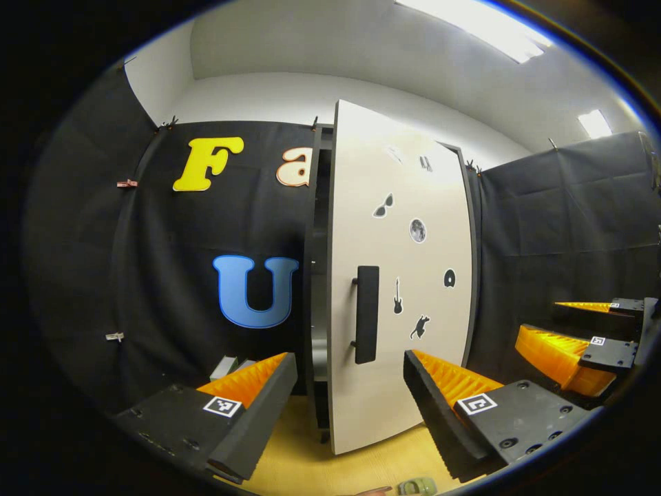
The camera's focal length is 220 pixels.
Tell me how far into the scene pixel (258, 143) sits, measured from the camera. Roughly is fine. 88 centimeters
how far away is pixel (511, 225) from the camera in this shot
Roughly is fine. 101 centimeters
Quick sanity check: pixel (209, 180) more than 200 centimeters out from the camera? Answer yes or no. No
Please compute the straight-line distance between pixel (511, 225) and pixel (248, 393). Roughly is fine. 149 centimeters
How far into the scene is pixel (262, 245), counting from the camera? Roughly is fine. 83 centimeters
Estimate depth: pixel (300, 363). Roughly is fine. 79 centimeters
